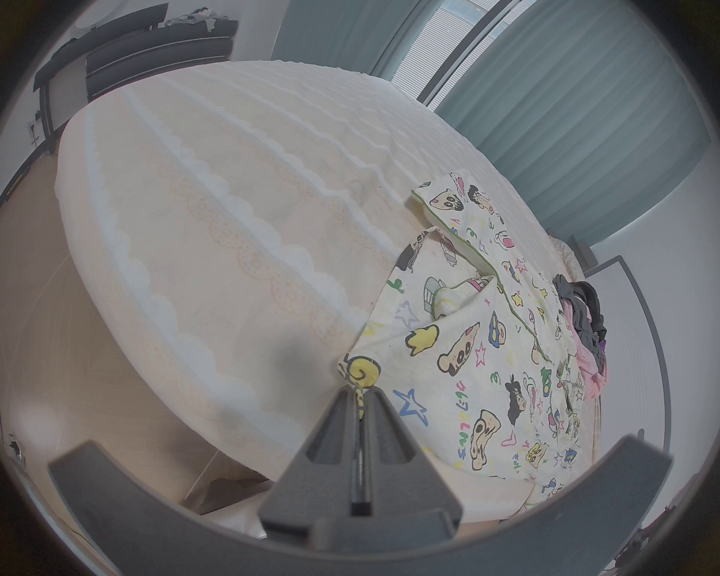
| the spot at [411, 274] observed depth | 159 mm |
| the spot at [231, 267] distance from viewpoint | 99 mm |
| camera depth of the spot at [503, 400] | 145 mm |
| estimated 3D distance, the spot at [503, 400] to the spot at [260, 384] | 206 mm |
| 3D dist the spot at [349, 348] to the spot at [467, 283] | 147 mm |
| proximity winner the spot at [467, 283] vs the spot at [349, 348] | the spot at [349, 348] |
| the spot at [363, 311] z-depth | 122 mm |
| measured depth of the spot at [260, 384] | 84 mm |
